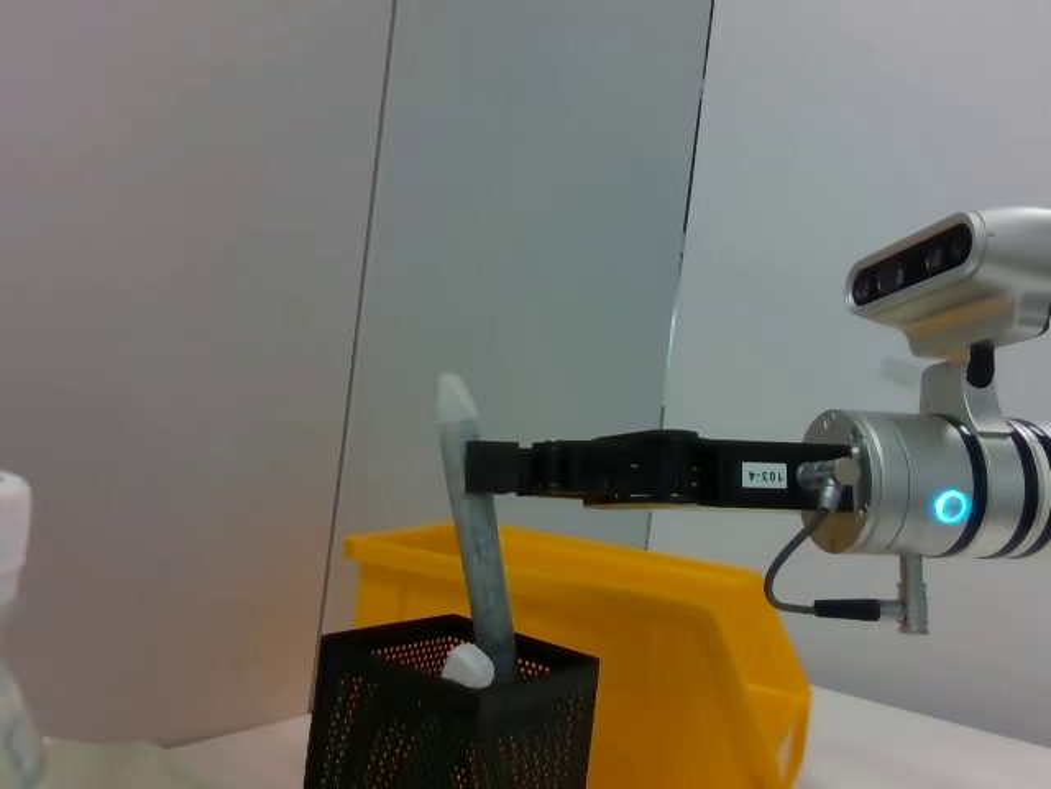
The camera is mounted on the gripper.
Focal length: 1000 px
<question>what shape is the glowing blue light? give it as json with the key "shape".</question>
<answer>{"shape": "ring"}</answer>
<question>Is the object located at (472,664) more than 2.7 centimetres in width? Yes or no?</question>
<answer>no</answer>
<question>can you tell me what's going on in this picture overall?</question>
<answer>a silvery robot arm reaches in from the right, its black gripper on a long greyish stick-like item that stands in a black mesh holder. a yellow plastic bin sits behind the holder on a white surface, with plain pale panels in the background. part of a blurry white object shows at the left edge.</answer>
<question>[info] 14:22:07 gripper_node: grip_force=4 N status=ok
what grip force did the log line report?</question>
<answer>the log line reported a grip force of 4 N.</answer>
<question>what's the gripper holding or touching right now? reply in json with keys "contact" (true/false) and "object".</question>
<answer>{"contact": true, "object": "long greyish stick-like item with a paler tip"}</answer>
